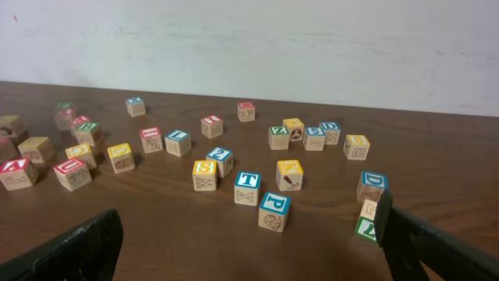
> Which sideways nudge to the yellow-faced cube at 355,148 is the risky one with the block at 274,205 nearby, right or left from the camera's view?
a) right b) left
b)
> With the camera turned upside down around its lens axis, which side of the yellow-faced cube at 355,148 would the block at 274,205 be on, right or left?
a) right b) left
a)
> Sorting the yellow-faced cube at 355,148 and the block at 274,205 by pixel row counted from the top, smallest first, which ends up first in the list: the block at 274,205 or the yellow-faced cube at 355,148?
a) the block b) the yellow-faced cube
b)
